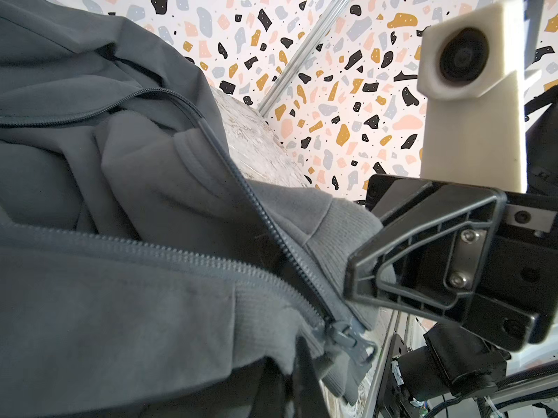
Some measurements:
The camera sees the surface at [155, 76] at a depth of 31.9 cm.
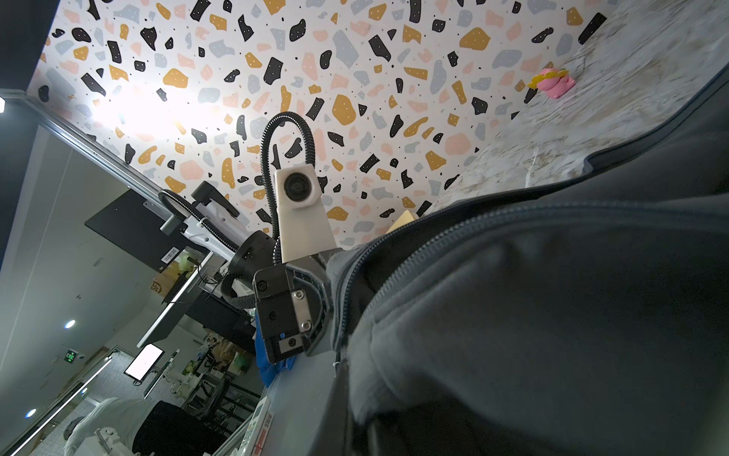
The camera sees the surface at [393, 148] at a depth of 65.4 cm.
